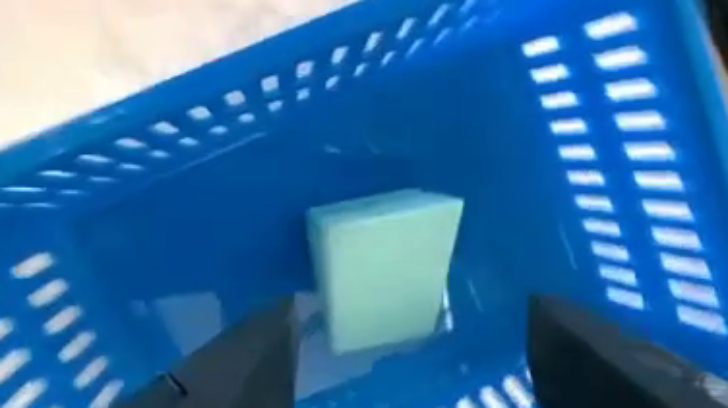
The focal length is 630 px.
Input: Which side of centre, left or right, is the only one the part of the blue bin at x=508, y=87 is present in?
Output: right
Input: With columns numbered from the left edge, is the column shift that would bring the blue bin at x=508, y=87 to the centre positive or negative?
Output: negative
